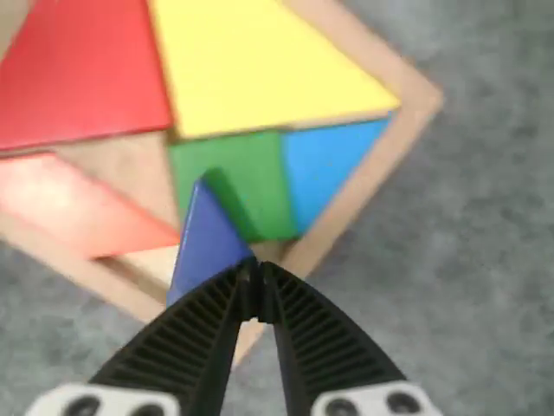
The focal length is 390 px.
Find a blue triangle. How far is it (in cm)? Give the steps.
Position in the image: (322, 156)
Opposite edges: (289, 132), (347, 177)
Size in the image = √((347 − 289)² + (177 − 132)²) = 73 px
Real size ≈ 2.4 cm
Distance = focal length × real size / size in the image = 390 × 2.4 / 73 = 12.8 cm
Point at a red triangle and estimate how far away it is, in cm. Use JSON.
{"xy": [45, 191], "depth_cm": 12.0}
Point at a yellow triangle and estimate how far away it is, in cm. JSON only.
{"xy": [248, 67], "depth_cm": 11.5}
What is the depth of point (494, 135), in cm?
13.2
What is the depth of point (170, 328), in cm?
9.5
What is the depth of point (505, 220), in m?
0.14
